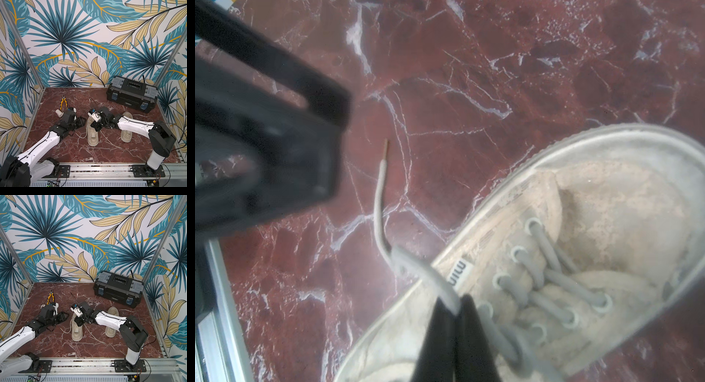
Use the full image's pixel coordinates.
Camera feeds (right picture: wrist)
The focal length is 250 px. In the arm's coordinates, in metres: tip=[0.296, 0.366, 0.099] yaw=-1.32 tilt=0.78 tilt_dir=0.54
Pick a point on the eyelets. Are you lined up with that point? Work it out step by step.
Eyelets: pixel (519, 253)
Where the gripper would land if it went straight down: (469, 292)
Gap right in the picture ≈ 0.025 m
Gap up in the picture ≈ 0.017 m
Picture right, in the arm's axes = (cos(yaw), sin(yaw)) = (cos(-1.32), sin(-1.32)) = (0.248, -0.969)
Picture up, in the arm's axes = (-sin(yaw), cos(yaw)) = (0.969, 0.248)
Move = gap right * picture right + gap up * picture up = 0.025 * (0.248, -0.969) + 0.017 * (0.969, 0.248) = (0.023, -0.020) m
Goal = tip + move = (0.296, 0.366) + (0.023, -0.020) = (0.319, 0.346) m
Length of the move = sqrt(0.023^2 + (-0.020)^2) = 0.030 m
Lined up (within 0.02 m)? 0.030 >= 0.02, so no
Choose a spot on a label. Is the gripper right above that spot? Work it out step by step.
Label: pixel (462, 273)
Where the gripper would land if it went straight down: (469, 292)
Gap right in the picture ≈ -0.004 m
Gap up in the picture ≈ 0.008 m
Picture right, in the arm's axes = (cos(yaw), sin(yaw)) = (cos(-1.32), sin(-1.32)) = (0.248, -0.969)
Picture up, in the arm's axes = (-sin(yaw), cos(yaw)) = (0.969, 0.248)
Move = gap right * picture right + gap up * picture up = -0.004 * (0.248, -0.969) + 0.008 * (0.969, 0.248) = (0.007, 0.006) m
Goal = tip + move = (0.296, 0.366) + (0.007, 0.006) = (0.303, 0.372) m
Length of the move = sqrt(0.007^2 + 0.006^2) = 0.009 m
Lined up (within 0.02 m)? 0.009 < 0.02, so yes
